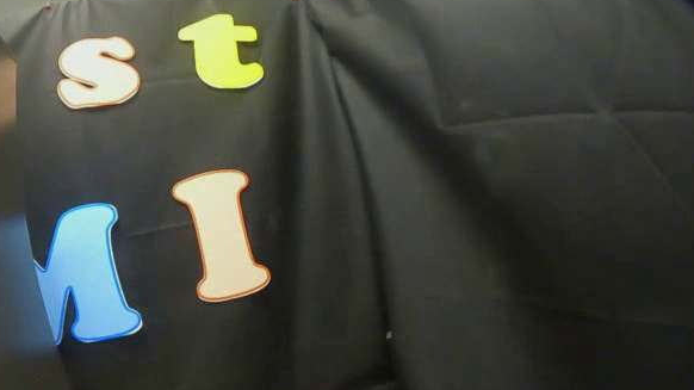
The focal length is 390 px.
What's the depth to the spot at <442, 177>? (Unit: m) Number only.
0.761

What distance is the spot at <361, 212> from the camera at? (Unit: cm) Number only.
85.4

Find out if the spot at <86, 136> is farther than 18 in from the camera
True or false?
True

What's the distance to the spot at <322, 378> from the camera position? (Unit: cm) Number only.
79.5

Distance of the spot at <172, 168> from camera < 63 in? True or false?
True

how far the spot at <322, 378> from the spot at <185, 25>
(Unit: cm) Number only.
109.1

